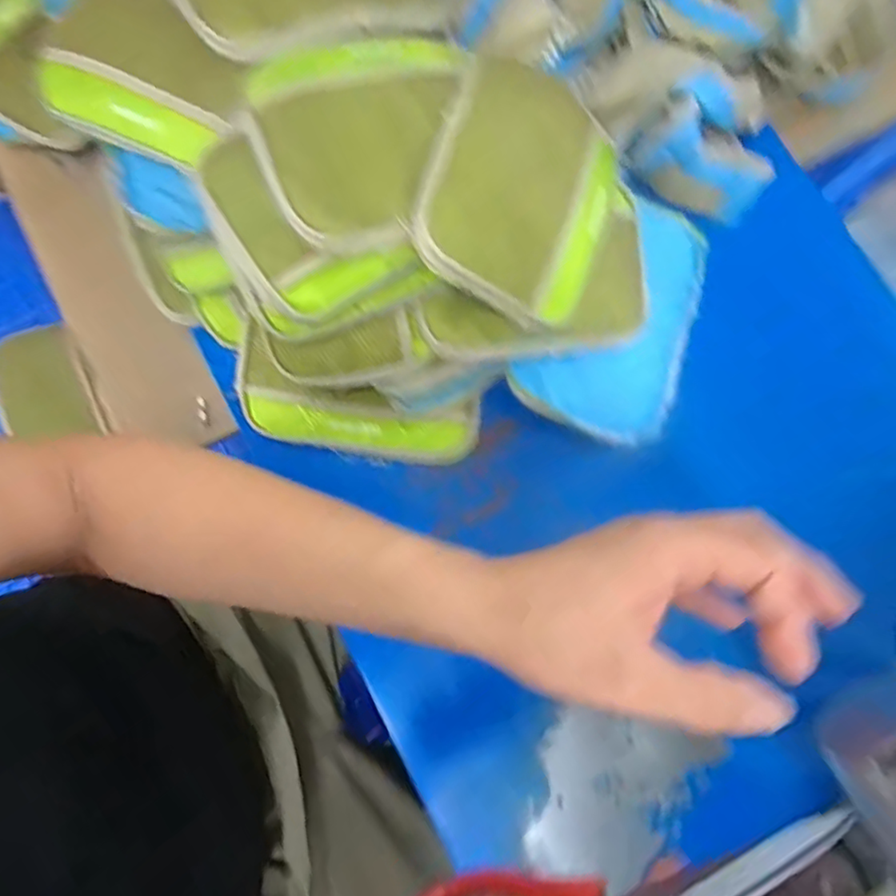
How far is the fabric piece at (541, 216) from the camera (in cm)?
42.2
